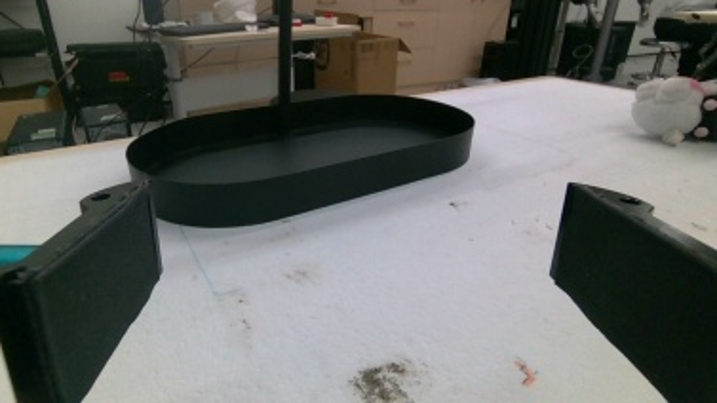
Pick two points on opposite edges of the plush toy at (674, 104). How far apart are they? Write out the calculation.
Real size ≈ 6.0 cm
Edges: (674, 78), (674, 143)
Apparent size = 143 − 78 = 65 px
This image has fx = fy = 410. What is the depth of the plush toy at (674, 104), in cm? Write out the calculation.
Distance = focal length × real size / apparent size = 410 × 6.0 / 65 = 37.8 cm
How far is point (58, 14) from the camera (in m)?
2.574
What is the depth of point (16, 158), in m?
0.376
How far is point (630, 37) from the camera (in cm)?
346.4
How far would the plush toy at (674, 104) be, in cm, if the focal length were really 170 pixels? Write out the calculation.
Distance = focal length × real size / apparent size = 170 × 6.0 / 65 = 15.7 cm
